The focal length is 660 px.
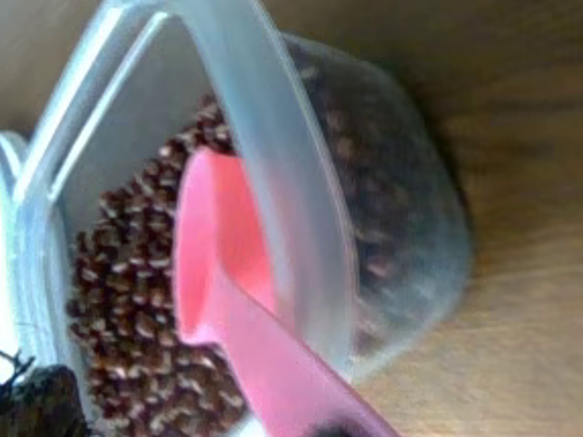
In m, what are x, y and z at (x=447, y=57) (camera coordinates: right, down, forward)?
(0.043, -0.044, 0.175)

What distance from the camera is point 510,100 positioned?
161 millimetres

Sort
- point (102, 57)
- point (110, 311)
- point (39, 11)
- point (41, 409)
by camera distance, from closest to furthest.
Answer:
point (41, 409) → point (102, 57) → point (110, 311) → point (39, 11)

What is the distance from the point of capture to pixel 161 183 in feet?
0.721

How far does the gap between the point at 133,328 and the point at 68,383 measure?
12.9cm

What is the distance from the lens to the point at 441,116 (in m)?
0.179

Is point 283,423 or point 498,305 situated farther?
point 498,305

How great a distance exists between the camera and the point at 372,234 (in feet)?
0.476

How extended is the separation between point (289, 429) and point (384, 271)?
0.051 metres

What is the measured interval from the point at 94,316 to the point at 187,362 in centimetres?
4.6

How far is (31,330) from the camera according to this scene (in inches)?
9.44

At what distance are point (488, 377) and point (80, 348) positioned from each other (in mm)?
139

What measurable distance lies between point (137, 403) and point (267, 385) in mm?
119

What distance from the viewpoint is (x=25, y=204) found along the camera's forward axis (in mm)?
231

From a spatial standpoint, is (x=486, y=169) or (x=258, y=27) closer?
(x=258, y=27)

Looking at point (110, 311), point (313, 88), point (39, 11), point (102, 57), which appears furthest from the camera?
point (39, 11)

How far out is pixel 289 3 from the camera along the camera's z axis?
0.746ft

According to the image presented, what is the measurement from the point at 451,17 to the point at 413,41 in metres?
0.015

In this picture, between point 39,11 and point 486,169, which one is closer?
point 486,169

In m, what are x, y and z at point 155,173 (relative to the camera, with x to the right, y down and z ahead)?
(-0.044, -0.015, 0.223)

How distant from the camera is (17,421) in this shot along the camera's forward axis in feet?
0.266

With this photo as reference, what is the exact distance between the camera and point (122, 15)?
0.162 metres

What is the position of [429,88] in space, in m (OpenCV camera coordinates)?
(0.039, -0.037, 0.182)
